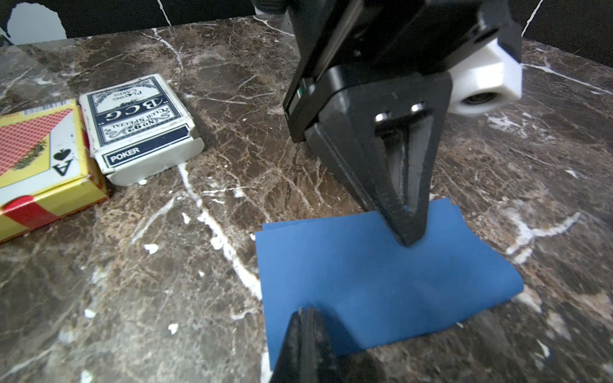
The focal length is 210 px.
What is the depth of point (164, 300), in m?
0.107
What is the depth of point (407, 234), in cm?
11.1
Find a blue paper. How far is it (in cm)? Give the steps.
Pixel: (388, 293)
Endpoints: (262, 295), (506, 261)
Size in pixels = √((506 - 262)² + (295 - 261)²) = 246 px
Real size ≈ 12.7 cm
Distance = focal length · real size / size in pixels = 210 · 12.7 / 246 = 10.8 cm
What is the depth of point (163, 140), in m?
0.152
